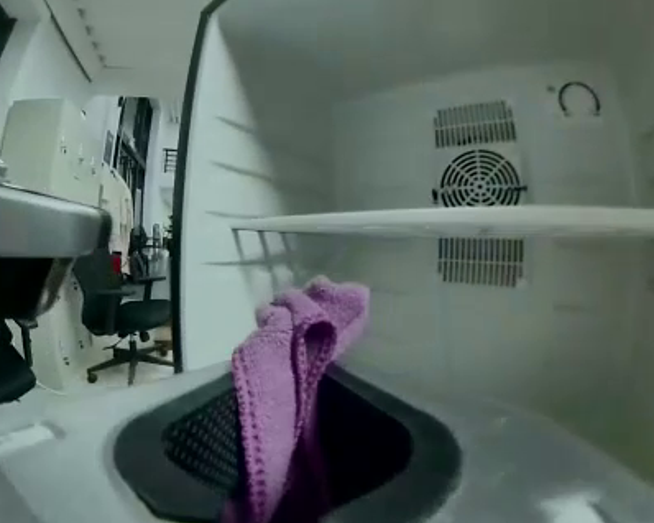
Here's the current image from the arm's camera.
(1) How far back from the lens is the surface at (189, 259)?
(A) 90 millimeters
(B) 168 millimeters
(C) 48 millimeters
Solution: (B) 168 millimeters
(2) Can you measure the surface at (347, 135) to the shelf at (506, 226)?
(A) 269 millimeters
(B) 149 millimeters
Solution: (A) 269 millimeters
(3) From this vantage point, how far off is the surface at (255, 68)?
(A) 93 millimeters
(B) 195 millimeters
(C) 135 millimeters
Solution: (B) 195 millimeters
(4) What's the depth to the shelf at (506, 226)?
(A) 99 millimeters
(B) 363 millimeters
(C) 236 millimeters
(D) 153 millimeters
Solution: (A) 99 millimeters
(5) I'd like the distance from the camera to the purple cloth at (281, 423).
(A) 27 millimeters
(B) 81 millimeters
(C) 140 millimeters
(D) 47 millimeters
Solution: (B) 81 millimeters
